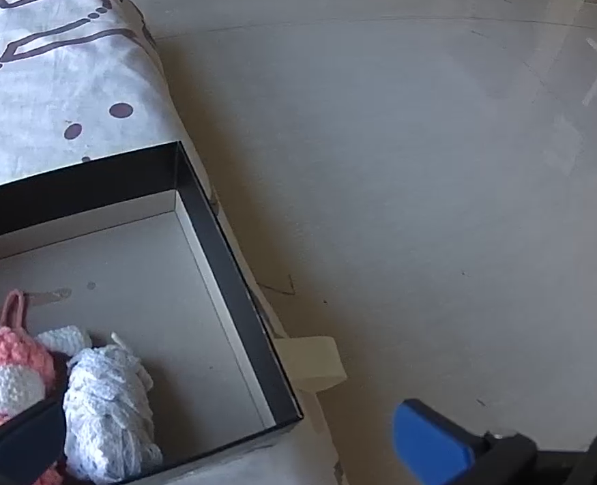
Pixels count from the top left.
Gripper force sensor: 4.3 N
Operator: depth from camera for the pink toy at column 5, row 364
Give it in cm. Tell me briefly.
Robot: 21.1 cm from the camera.
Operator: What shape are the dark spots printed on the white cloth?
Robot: Roughly oval.
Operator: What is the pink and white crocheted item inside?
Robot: The open box with black sides.
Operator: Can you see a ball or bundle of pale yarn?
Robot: Yes, there is one.
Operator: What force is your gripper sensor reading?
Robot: 4.3 N
